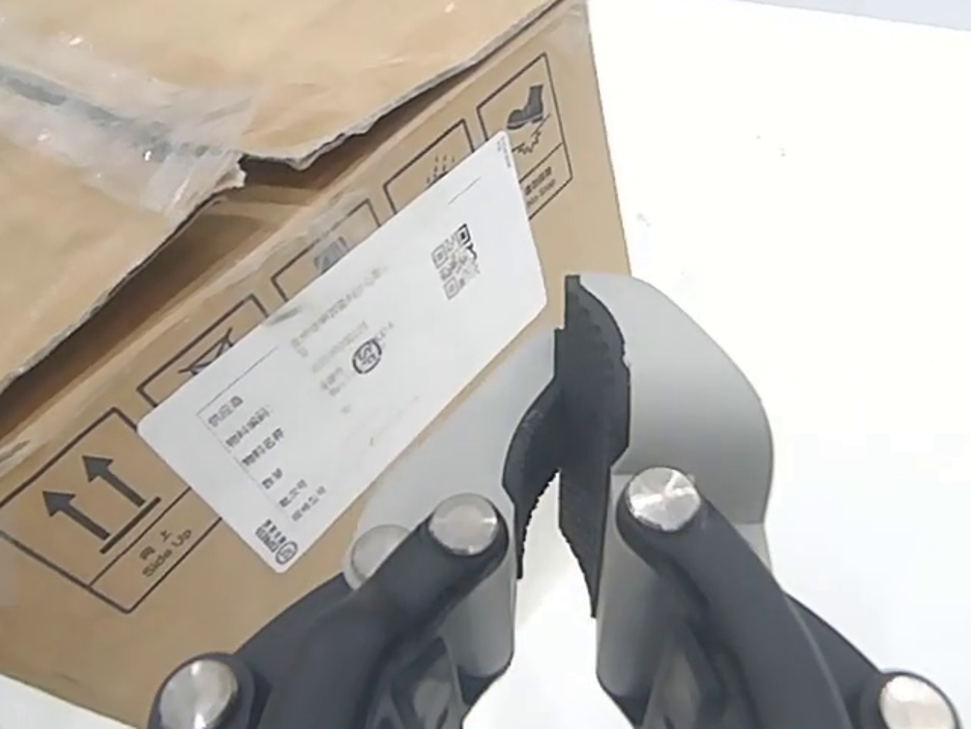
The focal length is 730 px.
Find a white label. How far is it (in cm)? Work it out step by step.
Pixel: (300, 412)
Opposite edges: (206, 502), (521, 192)
Apparent span = √((521 − 206)² + (502 − 192)²) = 442 px
Actual span ≈ 12.7 cm
Distance = focal length × actual span / apparent span = 730 × 12.7 / 442 = 21.0 cm
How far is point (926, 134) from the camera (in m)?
0.399
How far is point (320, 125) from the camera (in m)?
0.180
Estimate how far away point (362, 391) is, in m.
0.211
